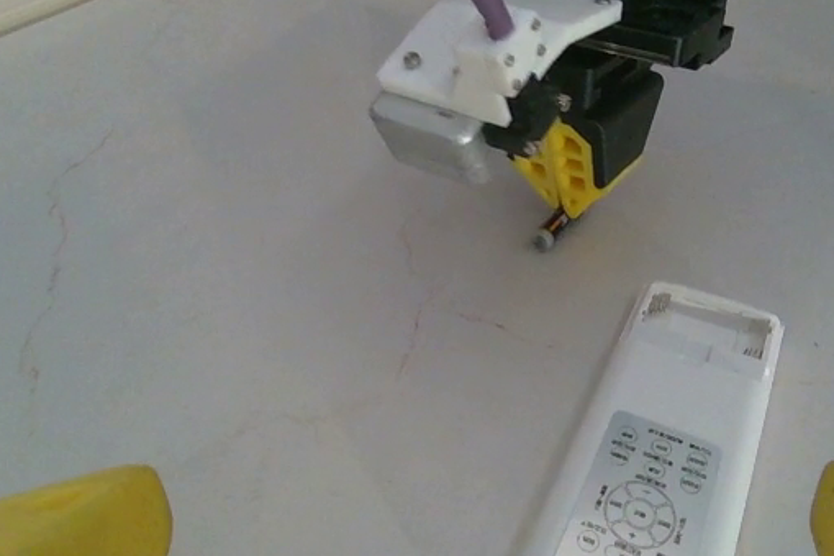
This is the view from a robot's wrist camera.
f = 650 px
I need to center on the long white remote control at pixel [657, 487]. Shift left or right?
Options: right | left
right
Would the gripper still be short of the long white remote control at pixel [657, 487] after advancing 11 centimeters in the direction it points?
Options: No | Yes
No
